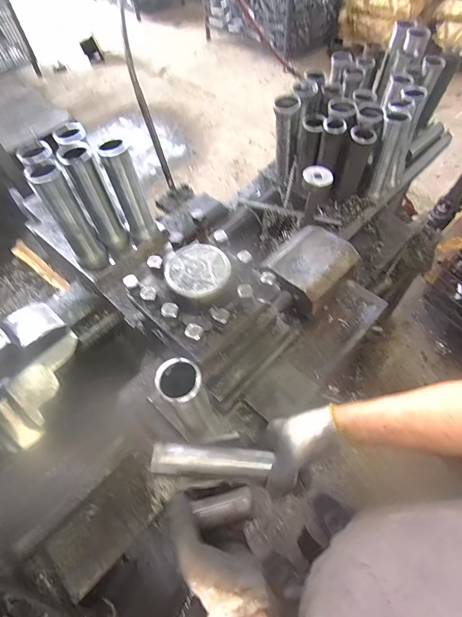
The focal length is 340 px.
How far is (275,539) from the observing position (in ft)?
3.86

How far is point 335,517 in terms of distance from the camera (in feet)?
3.80

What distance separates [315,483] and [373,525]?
41.04 inches

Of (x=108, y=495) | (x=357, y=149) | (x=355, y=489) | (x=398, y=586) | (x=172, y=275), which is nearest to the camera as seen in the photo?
(x=398, y=586)

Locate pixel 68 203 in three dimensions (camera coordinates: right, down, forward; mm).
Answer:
(-264, -170, 554)

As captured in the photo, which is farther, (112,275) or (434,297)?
(434,297)

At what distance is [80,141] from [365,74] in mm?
686

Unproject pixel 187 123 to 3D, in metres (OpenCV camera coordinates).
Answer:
(-0.328, -1.379, 2.549)

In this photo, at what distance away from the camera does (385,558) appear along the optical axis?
0.30 m

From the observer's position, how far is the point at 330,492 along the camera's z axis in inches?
49.79

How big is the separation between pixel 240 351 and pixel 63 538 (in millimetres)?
415

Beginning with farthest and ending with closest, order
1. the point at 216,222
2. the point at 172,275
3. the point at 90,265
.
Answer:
the point at 216,222 → the point at 90,265 → the point at 172,275

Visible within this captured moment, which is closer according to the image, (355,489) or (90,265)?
(90,265)

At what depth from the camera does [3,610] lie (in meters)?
0.49

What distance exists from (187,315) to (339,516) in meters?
1.09

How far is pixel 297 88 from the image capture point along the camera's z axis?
759mm

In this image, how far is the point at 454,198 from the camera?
4.755 ft

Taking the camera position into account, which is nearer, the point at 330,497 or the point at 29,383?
the point at 29,383

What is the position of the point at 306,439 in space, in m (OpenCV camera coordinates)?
(0.095, 0.164, 0.428)

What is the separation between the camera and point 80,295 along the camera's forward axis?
67.6 cm

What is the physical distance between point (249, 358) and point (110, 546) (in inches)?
14.99

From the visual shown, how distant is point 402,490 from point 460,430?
104.0 cm

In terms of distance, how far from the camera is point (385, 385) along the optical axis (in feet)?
4.65
